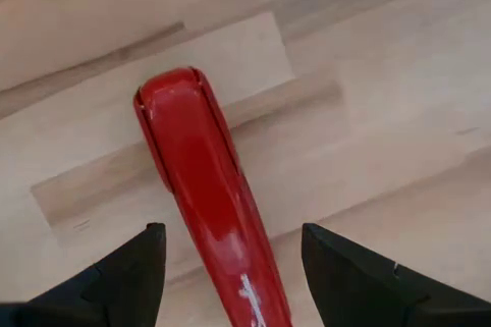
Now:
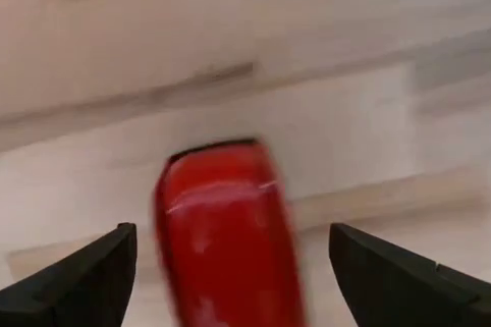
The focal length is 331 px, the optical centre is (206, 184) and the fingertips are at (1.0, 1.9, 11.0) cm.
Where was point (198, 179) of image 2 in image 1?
[161, 86]
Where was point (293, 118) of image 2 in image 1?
[210, 54]
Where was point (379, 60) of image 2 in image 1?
[253, 11]
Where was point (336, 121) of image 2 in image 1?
[237, 52]
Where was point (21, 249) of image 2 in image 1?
[40, 181]
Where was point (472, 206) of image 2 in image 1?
[332, 95]
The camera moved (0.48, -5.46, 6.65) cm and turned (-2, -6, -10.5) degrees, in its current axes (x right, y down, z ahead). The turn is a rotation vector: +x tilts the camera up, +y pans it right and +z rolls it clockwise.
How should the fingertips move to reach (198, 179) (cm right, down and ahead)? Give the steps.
Same point in image 1: (161, 86)
Lens distortion: small
With the camera's turn undone = (161, 86) rotated by (2, 6, 10.5) degrees = (215, 71)
Parallax in y = 71 − 179 = -108 px
Pixels from centre = 71 − 184 = -113 px
Depth = (focal length × move down − pixels from centre × move ahead) ÷ parallax = (331 × (-5.46) − (-113) × 6.65) ÷ (-108) = (-1807.26 − (-751.45)) ÷ (-108) = -1055.81 ÷ (-108) = 9.8 cm
Right of the camera = (x − centre x) × depth ÷ focal length = (198 − 206) × 9.8 ÷ 331 = -0.2 cm
Down from the camera = (y − centre y) × depth ÷ focal length = (179 − 184) × 9.8 ÷ 331 = -0.1 cm
From the fingertips = (right, down, depth) − fingertips = (-0.2, -0.1, 9.8) − (1.0, 1.9, 11.0) = (-1.2, -2.0, -1.2) cm
Would closing now pinch that exact spot? no
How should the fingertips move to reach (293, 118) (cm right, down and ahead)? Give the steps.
Same point in image 1: (210, 54)
Lens distortion: small
With the camera's turn undone = (210, 54) rotated by (2, 6, 10.5) degrees = (270, 45)
Parallax in y = 45 − 118 = -73 px
Pixels from centre = 45 − 184 = -139 px
Depth = (focal length × move down − pixels from centre × move ahead) ÷ parallax = (331 × (-5.46) − (-139) × 6.65) ÷ (-73) = (-1807.26 − (-924.35)) ÷ (-73) = -882.91 ÷ (-73) = 12.1 cm
Right of the camera = (x − centre x) × depth ÷ focal length = (293 − 206) × 12.1 ÷ 331 = 3.2 cm
Down from the camera = (y − centre y) × depth ÷ focal length = (118 − 184) × 12.1 ÷ 331 = -2.4 cm
From the fingertips = (right, down, depth) − fingertips = (3.2, -2.4, 12.1) − (1.0, 1.9, 11.0) = (2.2, -4.3, 1.1) cm
Would closing now pinch that exact spot? no
